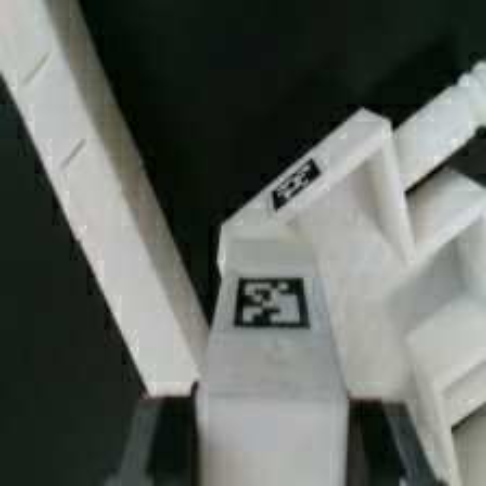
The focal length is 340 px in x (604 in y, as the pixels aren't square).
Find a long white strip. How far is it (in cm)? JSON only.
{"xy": [48, 64], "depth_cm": 12.1}
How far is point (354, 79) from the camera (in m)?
0.153
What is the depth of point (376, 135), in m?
0.128
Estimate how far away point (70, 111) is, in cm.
12.4
